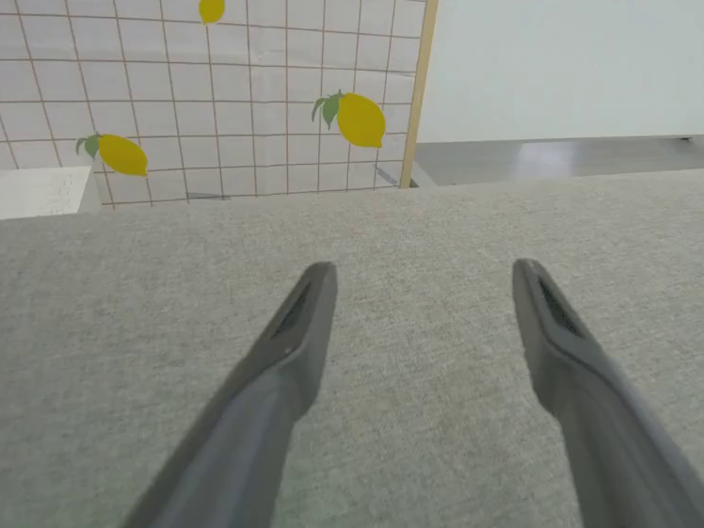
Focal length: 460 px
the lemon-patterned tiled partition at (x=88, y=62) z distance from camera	572 mm
